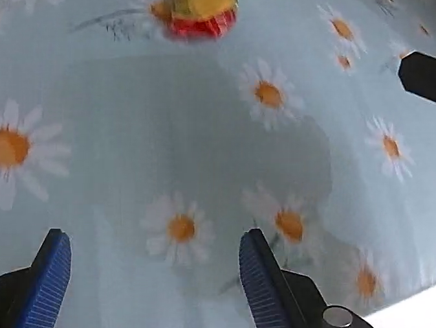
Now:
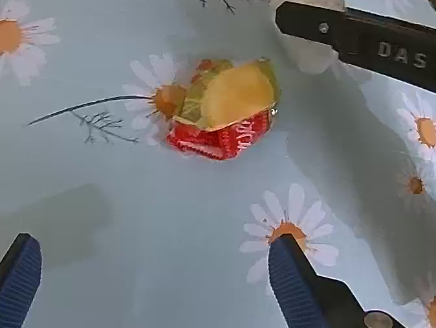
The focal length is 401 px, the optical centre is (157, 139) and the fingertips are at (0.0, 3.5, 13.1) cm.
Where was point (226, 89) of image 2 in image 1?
out of view
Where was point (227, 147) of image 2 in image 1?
[213, 30]
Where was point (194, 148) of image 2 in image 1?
[191, 34]
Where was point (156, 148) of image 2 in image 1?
[163, 39]
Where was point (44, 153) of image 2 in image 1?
[86, 48]
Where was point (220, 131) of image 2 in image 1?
[206, 21]
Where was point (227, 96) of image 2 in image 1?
out of view
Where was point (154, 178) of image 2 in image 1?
[168, 57]
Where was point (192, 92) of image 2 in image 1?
[179, 0]
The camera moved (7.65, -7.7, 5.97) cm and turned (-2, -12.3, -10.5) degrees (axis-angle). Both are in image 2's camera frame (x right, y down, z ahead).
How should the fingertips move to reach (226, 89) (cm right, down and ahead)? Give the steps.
In image 1: out of view, so can't triangulate
Depth by eye ≈ 20.5 cm
Right of the camera = (x - centre x) × depth / focal length = (226 - 157) × 20.5 / 401 = 3.5 cm
Down from the camera = (y - centre y) × depth / focal length = (89 - 139) × 20.5 / 401 = -2.6 cm
From the fingertips = (right, down, depth) - fingertips = (3.5, -2.6, 20.5) - (0.0, 3.5, 13.1) = (3.5, -6.1, 7.4) cm
If I closed now, would that point be between the fingertips? no
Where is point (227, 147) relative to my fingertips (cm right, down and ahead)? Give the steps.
In image 1: (213, 30)
Lens distortion: small
Without the rotation = (213, 30) rotated by (2, 12.3, 10.5) degrees = (328, 29)
Disparity in y = 29 - 147 = -118 px
Pixels from centre = 29 - 139 = -110 px
Depth = (focal length × move down - pixels from centre × move ahead) / disparity = (401 × (-7.7) - (-110) × 5.97) / (-118) = (-3087.7 - (-656.7)) / (-118) = -2431 / (-118) = 20.6 cm
Right of the camera = (x - centre x) × depth / focal length = (227 - 157) × 20.6 / 401 = 3.6 cm
Down from the camera = (y - centre y) × depth / focal length = (147 - 139) × 20.6 / 401 = 0.4 cm
From the fingertips = (right, down, depth) - fingertips = (3.6, 0.4, 20.6) - (0.0, 3.5, 13.1) = (3.6, -3.1, 7.5) cm
If I closed now, would that point be between the fingertips? no
